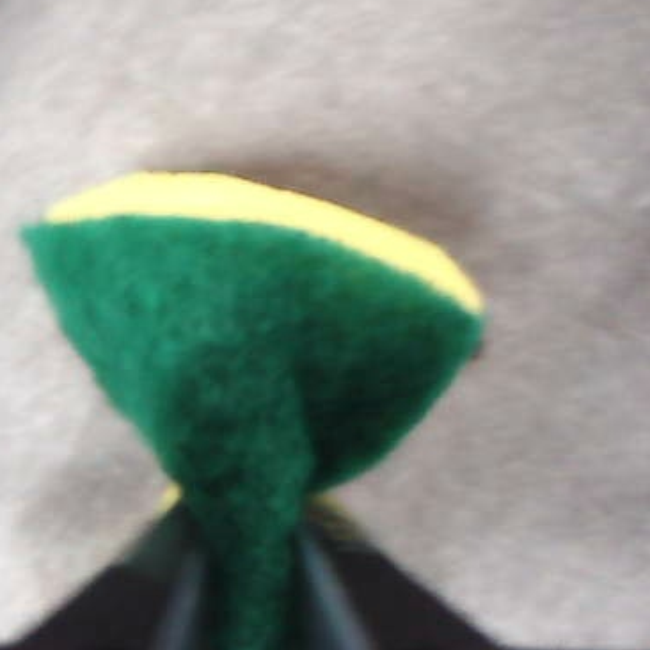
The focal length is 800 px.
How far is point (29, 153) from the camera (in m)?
0.133
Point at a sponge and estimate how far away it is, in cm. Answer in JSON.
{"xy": [270, 331], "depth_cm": 10.9}
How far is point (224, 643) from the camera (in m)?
0.108
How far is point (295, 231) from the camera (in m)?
0.111
